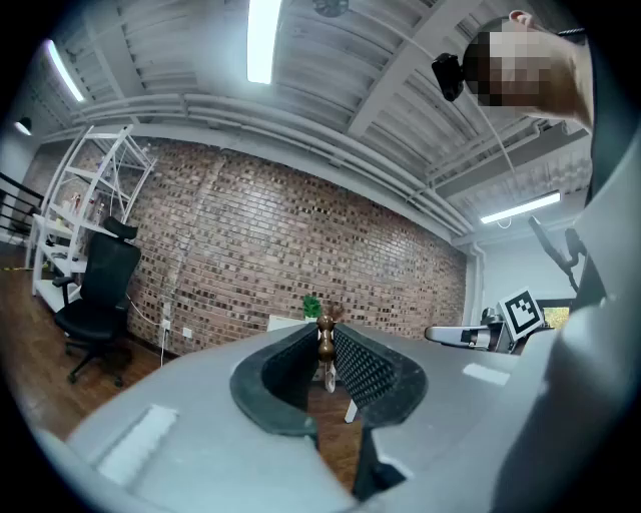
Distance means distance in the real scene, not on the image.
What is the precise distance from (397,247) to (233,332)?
218.7cm

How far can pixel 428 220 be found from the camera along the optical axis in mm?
2338

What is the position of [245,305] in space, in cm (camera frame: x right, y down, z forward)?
(-71.9, 48.9, 128.9)

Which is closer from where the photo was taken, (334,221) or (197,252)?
(197,252)

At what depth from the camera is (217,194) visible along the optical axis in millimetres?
1314

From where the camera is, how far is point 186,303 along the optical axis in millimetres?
1098

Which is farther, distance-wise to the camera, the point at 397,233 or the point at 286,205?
the point at 397,233

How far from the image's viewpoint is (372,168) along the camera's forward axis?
1.551 metres

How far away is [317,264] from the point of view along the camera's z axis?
1.577 metres

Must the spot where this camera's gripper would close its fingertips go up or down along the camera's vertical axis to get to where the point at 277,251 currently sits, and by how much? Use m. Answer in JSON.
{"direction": "up", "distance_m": 0.064}

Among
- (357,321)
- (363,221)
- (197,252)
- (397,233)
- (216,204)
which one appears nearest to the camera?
(197,252)

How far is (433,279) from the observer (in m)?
2.215

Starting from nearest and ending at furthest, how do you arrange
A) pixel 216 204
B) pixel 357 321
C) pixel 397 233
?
pixel 216 204 → pixel 357 321 → pixel 397 233

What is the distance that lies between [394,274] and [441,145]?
1772 millimetres

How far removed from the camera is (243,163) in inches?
56.53

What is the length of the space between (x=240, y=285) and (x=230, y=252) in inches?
12.52

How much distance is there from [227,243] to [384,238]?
1829mm

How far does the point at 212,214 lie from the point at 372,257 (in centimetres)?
182.7

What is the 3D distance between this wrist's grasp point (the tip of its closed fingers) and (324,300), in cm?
150.4

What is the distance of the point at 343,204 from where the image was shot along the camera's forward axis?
177.8 centimetres

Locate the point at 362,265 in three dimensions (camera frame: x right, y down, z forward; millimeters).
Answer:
(466, 142, 1755)

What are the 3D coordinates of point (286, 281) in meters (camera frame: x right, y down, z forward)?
(-0.351, 0.276, 1.450)

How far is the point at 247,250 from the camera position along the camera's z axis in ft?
4.467

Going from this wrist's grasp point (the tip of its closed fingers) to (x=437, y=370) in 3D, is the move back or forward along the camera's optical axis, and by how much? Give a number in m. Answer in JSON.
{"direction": "back", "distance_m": 0.067}

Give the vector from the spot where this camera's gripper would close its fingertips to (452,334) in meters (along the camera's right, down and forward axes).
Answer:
(0.196, 0.075, 0.068)

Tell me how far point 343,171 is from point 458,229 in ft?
8.016

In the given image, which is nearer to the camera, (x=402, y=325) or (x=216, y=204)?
(x=216, y=204)
